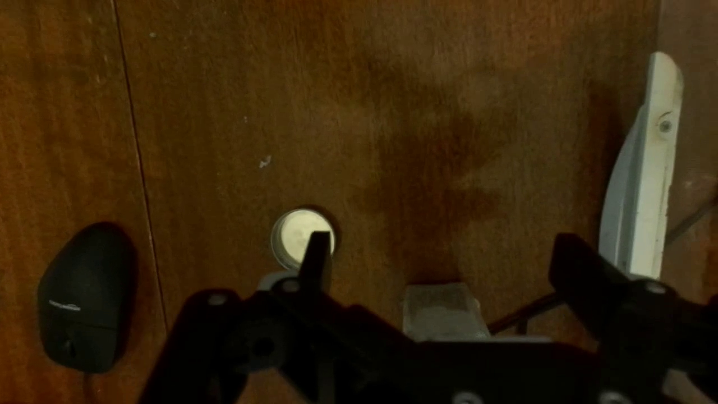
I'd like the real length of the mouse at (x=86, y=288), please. 0.104 metres
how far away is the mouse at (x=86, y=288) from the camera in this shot 0.274 metres
